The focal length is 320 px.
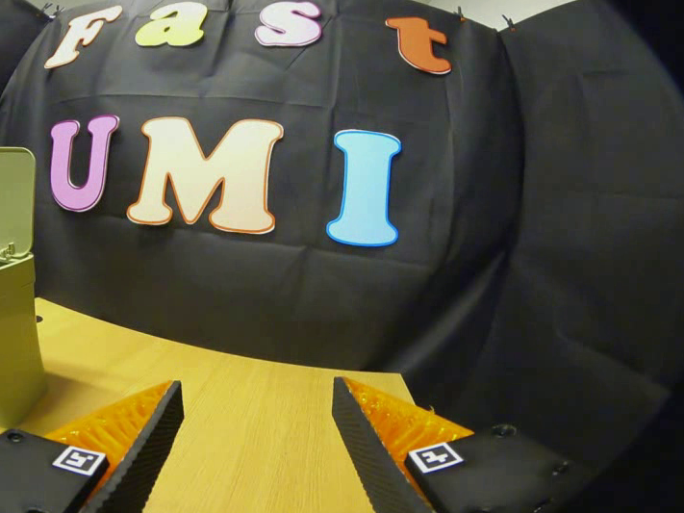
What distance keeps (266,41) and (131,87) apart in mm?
416

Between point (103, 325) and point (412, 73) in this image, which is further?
point (412, 73)

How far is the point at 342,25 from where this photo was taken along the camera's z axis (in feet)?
2.19

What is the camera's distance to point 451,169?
29.45 inches

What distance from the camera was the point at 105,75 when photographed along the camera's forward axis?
551mm

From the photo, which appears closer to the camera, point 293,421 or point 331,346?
point 293,421

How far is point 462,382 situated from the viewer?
86.2 cm

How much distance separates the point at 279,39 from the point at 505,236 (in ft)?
2.91

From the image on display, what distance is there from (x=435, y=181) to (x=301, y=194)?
13.60 inches

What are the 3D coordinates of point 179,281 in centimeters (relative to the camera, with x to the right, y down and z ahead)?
(-39.4, 7.4, 67.4)

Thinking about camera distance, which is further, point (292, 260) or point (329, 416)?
point (292, 260)

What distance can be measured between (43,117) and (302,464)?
4.110 ft

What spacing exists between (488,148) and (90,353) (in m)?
1.19

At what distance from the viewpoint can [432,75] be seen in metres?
0.73

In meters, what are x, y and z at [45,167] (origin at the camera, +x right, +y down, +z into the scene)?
(-0.850, -0.303, 0.549)

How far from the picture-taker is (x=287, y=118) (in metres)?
0.67

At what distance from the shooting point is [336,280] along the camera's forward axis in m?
0.73

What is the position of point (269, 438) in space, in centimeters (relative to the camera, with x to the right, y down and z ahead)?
(-10.0, 36.2, 43.9)

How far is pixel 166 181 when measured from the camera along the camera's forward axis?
63.2cm

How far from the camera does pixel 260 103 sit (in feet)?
2.15

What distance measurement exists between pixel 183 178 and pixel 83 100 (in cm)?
48.7
